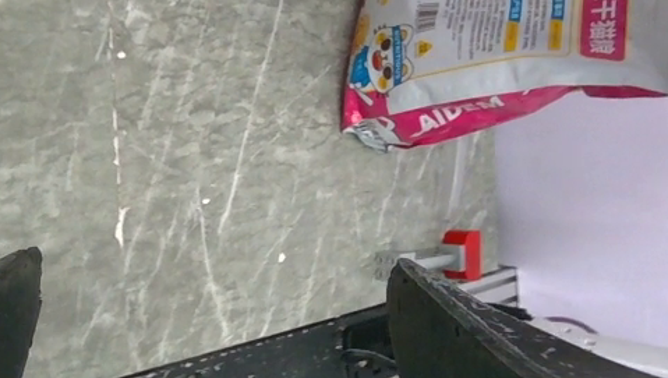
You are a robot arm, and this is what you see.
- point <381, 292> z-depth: 27.7 inches
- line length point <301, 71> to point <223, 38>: 4.0 inches
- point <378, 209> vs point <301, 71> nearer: Point <301, 71>
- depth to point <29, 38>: 15.8 inches
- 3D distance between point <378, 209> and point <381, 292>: 3.7 inches
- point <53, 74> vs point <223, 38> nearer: Point <53, 74>
